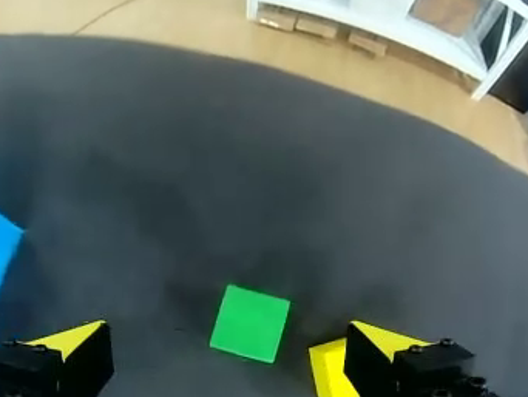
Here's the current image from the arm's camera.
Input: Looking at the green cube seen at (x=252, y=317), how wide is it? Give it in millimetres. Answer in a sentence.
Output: The width across the green cube seen at (x=252, y=317) works out to 29 mm.
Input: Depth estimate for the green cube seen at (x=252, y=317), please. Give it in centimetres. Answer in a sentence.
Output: In this image, the depth of the green cube seen at (x=252, y=317) is roughly 14.0 cm.
